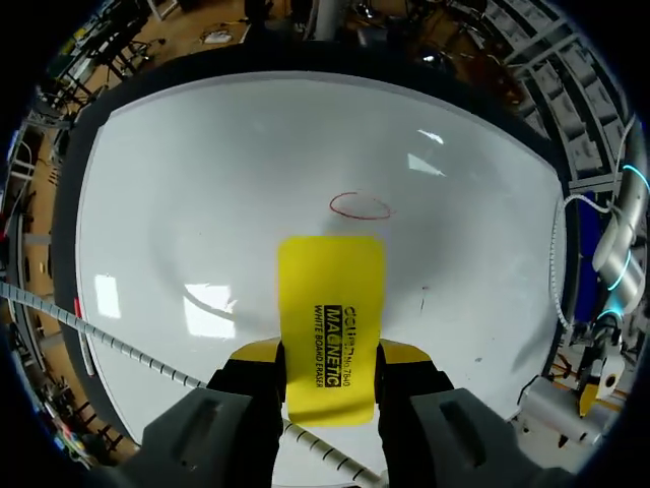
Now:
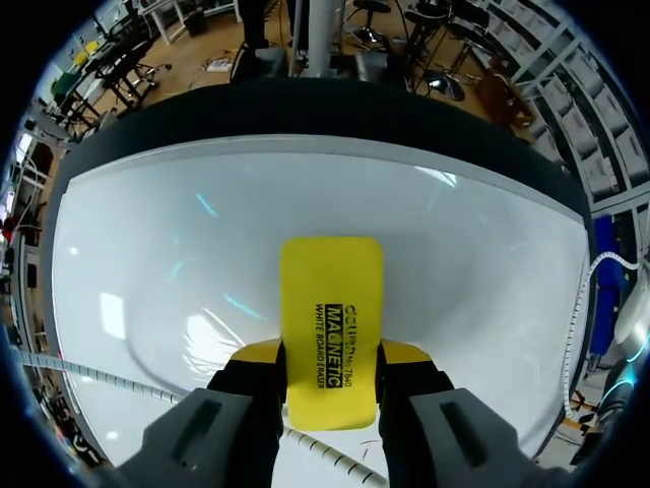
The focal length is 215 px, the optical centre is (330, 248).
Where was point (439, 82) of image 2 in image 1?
[432, 58]
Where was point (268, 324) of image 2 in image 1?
[358, 177]
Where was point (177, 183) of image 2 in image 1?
[276, 94]
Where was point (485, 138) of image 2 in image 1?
[473, 98]
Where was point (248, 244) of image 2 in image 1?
[341, 130]
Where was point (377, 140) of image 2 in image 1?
[408, 89]
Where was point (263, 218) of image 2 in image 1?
[350, 117]
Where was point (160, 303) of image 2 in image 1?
[261, 171]
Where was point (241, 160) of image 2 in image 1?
[328, 85]
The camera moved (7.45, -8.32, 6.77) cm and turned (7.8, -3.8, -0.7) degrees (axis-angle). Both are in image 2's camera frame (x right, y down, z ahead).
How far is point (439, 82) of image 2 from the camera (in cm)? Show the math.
Match in image 1: (432, 58)
Lens distortion: too large to triangulate
Estimated depth ~ 104.5 cm
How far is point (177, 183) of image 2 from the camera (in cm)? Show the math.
Match in image 1: (276, 94)
Lens distortion: too large to triangulate
Estimated depth ~ 12.6 cm
